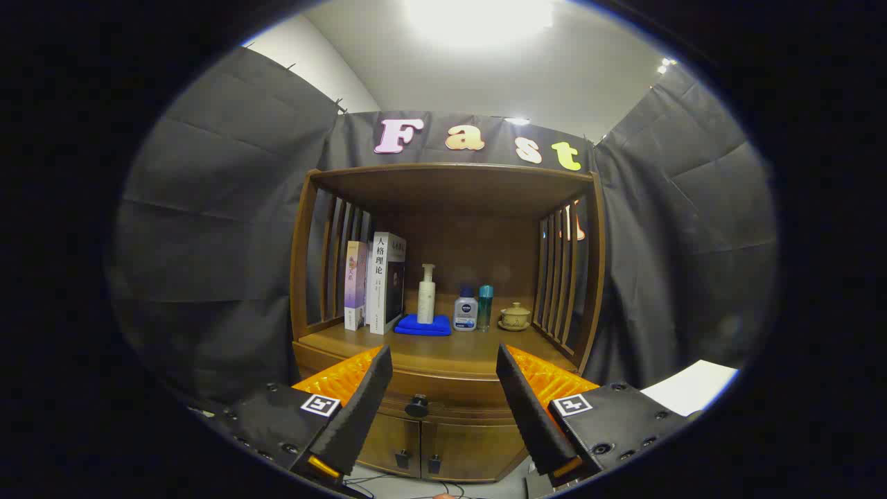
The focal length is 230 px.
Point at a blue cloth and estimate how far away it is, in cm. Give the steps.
Location: (407, 326)
Opposite edges: (397, 324), (449, 325)
Size in pixels = √((449 - 397)² + (325 - 324)²) = 52 px
True size ≈ 12.5 cm
Distance from the camera = focal length · true size / size in pixels = 230 · 12.5 / 52 = 55.3 cm
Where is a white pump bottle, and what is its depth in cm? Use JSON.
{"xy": [426, 286], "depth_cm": 57.2}
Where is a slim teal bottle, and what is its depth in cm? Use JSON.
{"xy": [485, 303], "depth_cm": 56.0}
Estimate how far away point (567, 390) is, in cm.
7.9
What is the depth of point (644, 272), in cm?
73.9
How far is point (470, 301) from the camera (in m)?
0.55
